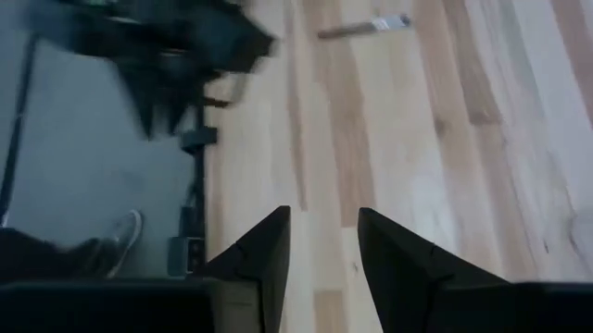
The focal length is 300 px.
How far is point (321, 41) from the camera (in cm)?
44.9
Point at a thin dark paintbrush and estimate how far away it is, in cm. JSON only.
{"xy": [362, 27], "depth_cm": 44.3}
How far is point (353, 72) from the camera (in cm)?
42.9
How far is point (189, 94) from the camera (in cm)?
26.5
